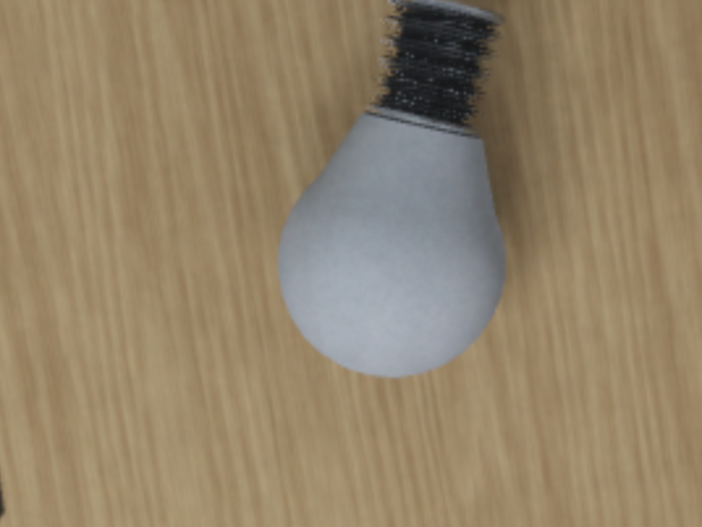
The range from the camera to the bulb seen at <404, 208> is 23.7 centimeters.
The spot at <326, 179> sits 24.8 centimeters from the camera.
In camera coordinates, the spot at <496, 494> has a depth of 28.6 centimeters.
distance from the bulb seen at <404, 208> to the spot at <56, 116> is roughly 9.7 centimeters
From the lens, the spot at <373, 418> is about 28.8 centimeters away.
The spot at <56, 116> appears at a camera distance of 28.9 centimeters.
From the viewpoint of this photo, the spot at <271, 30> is 28.0 centimeters away.
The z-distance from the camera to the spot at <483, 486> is 28.6 centimeters.
